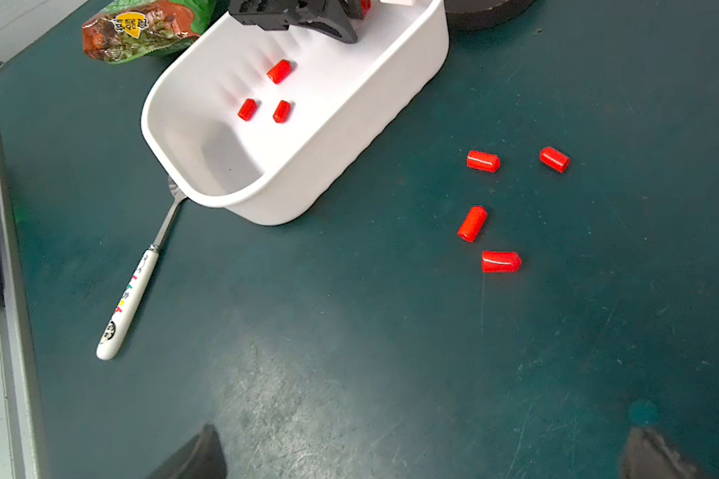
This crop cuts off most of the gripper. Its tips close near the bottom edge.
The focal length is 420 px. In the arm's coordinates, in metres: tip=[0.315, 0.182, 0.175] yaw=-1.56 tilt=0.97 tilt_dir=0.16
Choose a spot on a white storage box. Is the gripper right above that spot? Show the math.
White storage box: at (234, 166)
Spot straight below the gripper: (478, 462)
Offset right in the image ≈ -0.202 m
Offset up in the image ≈ 0.216 m
Image right, in the arm's axes = (cos(yaw), sin(yaw)) = (cos(-1.56), sin(-1.56)) = (0.011, -1.000)
Image up, in the arm's axes = (-sin(yaw), cos(yaw)) = (1.000, 0.011)
Move = offset right * image right + offset up * image up = -0.202 * (0.011, -1.000) + 0.216 * (1.000, 0.011) = (0.214, 0.204) m
New position = tip + move = (0.315, 0.182) + (0.214, 0.204) = (0.529, 0.386) m
Length of the move = sqrt(0.214^2 + 0.204^2) = 0.296 m
Lined up (within 0.02 m)? 0.296 >= 0.02, so no
